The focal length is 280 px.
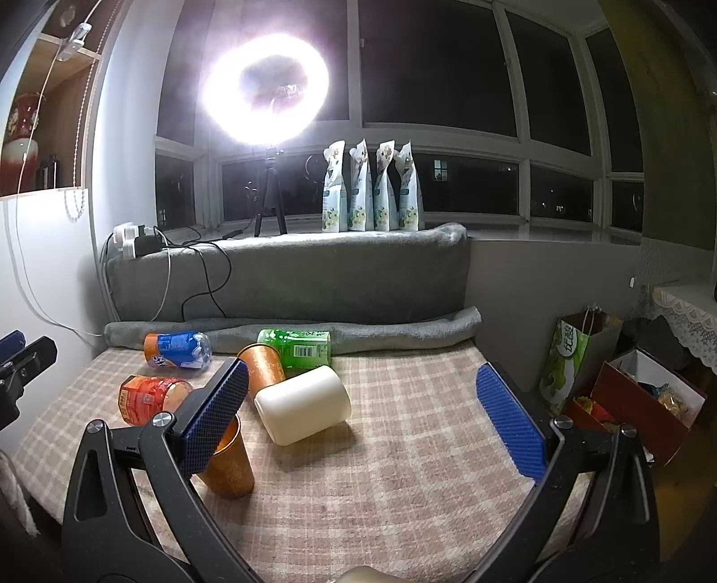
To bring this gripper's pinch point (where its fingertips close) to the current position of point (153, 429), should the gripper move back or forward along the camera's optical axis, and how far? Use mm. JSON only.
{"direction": "back", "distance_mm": 75}

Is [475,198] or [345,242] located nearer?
[345,242]

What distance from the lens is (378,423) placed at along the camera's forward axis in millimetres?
309

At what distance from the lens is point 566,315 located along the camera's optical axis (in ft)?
1.83

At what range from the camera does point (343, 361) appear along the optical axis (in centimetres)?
45.3

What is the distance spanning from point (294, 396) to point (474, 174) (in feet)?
4.36

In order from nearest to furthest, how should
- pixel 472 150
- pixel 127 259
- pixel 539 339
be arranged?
pixel 127 259 → pixel 539 339 → pixel 472 150

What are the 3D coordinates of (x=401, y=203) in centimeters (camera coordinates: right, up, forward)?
(10.2, 19.6, 65.8)

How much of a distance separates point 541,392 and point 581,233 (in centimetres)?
130.1

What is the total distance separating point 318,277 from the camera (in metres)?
0.50

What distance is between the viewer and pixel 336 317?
0.52m

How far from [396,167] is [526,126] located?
107.9 cm

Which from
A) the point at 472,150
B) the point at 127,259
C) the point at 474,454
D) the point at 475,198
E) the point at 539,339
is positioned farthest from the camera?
the point at 475,198

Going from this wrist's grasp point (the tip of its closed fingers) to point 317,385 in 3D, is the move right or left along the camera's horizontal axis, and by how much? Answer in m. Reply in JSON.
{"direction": "left", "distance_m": 0.048}

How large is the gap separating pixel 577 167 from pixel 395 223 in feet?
4.70

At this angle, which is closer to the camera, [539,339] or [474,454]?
[474,454]

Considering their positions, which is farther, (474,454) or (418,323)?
(418,323)

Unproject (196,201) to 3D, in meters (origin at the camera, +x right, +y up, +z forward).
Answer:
(-0.764, 0.383, 1.090)

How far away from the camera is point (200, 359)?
0.40 metres

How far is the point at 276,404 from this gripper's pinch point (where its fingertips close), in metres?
0.18

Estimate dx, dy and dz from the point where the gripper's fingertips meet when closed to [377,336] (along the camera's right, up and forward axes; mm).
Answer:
(29, -52, 333)

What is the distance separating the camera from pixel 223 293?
1.622ft

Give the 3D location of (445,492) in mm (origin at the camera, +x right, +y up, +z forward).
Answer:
(82, -201, 201)

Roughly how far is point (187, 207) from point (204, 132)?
373 mm

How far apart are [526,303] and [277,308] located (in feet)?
1.75

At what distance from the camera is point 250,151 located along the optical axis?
1.10 metres

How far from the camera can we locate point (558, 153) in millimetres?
1146
